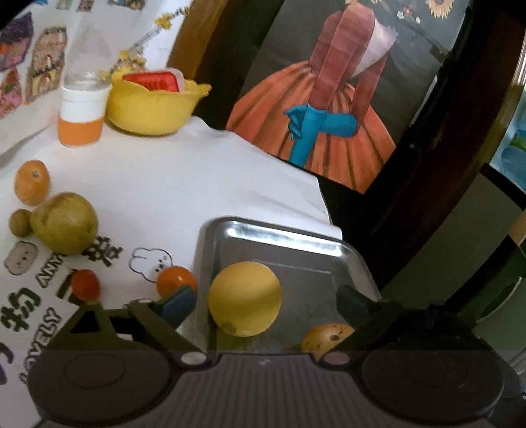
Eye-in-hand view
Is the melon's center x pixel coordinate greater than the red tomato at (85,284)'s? yes
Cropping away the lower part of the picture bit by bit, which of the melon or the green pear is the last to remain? the green pear
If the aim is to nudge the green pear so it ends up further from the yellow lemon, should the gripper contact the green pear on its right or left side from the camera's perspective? right
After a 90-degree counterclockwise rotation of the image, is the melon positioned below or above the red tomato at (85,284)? above
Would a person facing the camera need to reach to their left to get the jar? no
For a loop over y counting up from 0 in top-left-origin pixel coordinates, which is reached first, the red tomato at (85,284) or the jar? the jar
